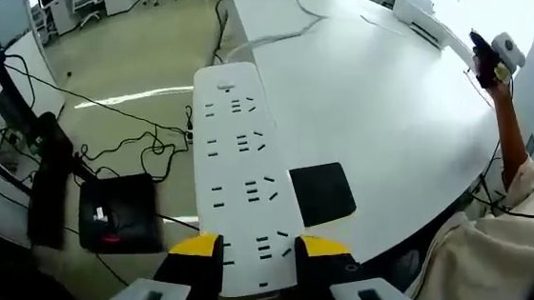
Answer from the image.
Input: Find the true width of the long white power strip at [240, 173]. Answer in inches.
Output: 2.8in
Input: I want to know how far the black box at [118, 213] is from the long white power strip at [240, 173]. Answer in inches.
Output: 34.3in
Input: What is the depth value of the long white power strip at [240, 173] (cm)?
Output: 15.0cm
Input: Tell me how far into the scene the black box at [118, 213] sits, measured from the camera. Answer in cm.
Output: 70.4cm
